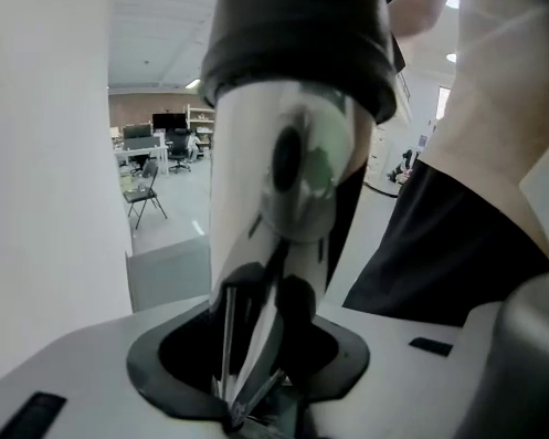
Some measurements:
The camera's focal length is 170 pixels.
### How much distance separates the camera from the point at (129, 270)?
0.95 m

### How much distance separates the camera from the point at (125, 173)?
2.66 m

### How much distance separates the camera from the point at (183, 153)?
3.70 m

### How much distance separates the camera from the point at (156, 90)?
3.33 m

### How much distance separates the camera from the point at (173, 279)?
1.04 m

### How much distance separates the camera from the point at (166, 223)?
1.93 m

